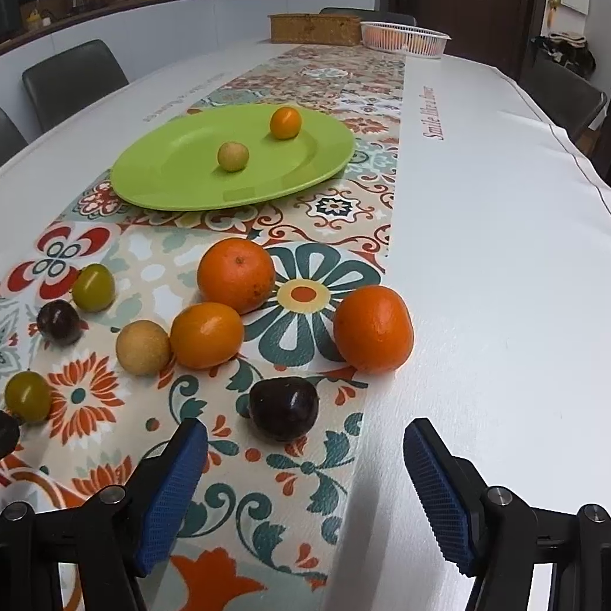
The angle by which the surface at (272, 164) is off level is 2°.
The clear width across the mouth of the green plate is 7.7 inches.
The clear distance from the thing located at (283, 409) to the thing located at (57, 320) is 4.4 inches.
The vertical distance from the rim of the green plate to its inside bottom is 0.6 inches.
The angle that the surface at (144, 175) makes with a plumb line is 70°.
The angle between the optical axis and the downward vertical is 41°.
